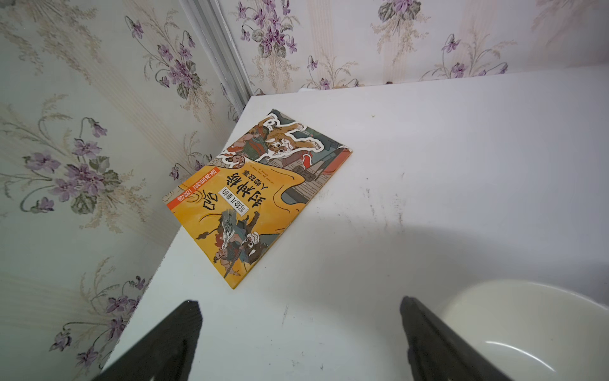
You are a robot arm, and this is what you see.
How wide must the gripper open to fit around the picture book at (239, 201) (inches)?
9.1 in
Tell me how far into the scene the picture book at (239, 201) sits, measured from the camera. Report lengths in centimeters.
29.6 cm
